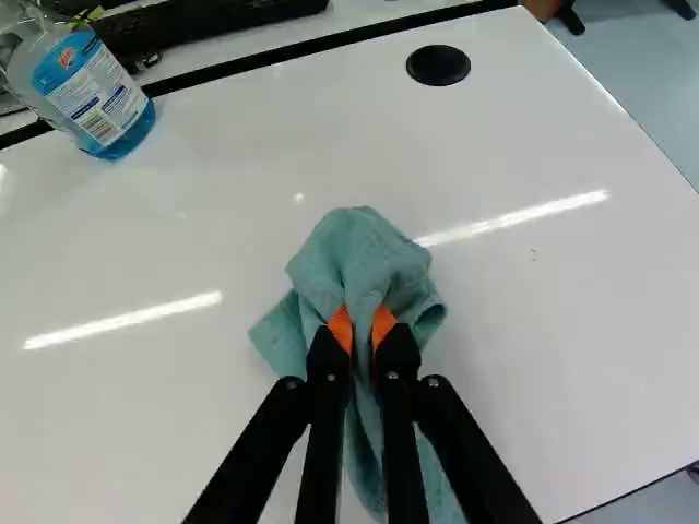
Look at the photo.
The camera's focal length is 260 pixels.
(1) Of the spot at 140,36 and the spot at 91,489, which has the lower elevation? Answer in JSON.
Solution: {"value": "spot at 91,489"}
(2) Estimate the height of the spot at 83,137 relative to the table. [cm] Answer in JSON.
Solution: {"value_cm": 3.9}
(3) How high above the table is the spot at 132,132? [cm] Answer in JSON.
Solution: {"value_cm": 1.6}
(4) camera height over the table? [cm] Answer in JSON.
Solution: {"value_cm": 24.5}
